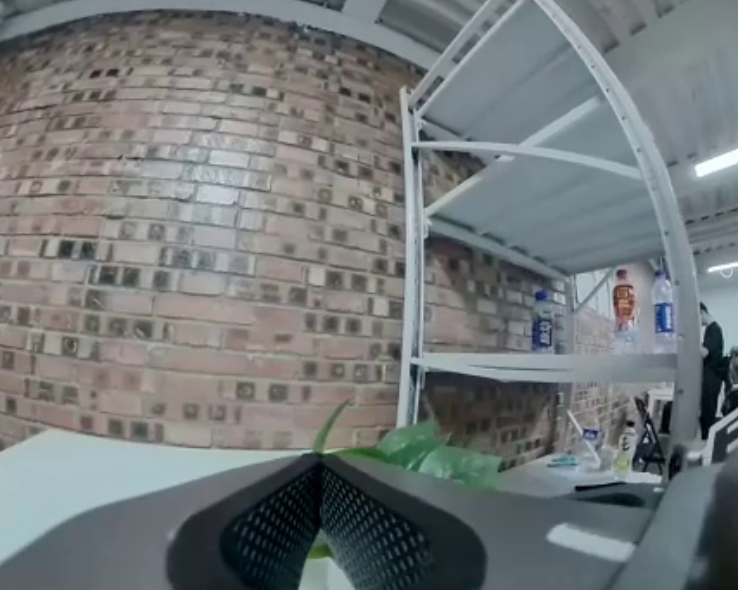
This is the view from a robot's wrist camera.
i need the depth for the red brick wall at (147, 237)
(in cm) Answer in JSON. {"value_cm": 49.4}
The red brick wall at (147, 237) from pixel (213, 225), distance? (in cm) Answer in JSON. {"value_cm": 16.8}
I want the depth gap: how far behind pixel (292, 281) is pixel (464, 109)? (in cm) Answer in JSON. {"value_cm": 21.3}
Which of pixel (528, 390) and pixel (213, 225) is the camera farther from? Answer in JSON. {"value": "pixel (528, 390)"}
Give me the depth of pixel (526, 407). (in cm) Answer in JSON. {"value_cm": 96.2}
